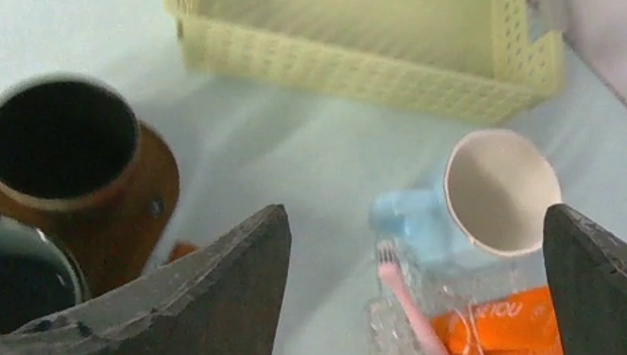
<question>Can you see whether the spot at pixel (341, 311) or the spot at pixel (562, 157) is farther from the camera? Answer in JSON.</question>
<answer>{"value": "spot at pixel (562, 157)"}</answer>
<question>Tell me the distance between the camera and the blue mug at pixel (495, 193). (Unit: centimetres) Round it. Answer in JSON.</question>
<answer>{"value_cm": 39}</answer>
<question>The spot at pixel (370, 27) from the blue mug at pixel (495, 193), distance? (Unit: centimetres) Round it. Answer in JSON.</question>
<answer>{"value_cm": 19}</answer>
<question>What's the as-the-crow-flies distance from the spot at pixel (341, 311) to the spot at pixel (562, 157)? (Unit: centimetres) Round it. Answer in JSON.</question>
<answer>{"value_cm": 25}</answer>
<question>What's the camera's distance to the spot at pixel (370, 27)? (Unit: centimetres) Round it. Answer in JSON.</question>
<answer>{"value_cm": 50}</answer>
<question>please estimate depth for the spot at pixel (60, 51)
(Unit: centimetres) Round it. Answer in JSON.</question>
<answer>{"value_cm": 44}</answer>
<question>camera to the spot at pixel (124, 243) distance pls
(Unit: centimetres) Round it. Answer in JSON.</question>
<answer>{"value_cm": 38}</answer>
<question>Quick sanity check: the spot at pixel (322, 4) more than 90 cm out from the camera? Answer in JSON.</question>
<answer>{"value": false}</answer>
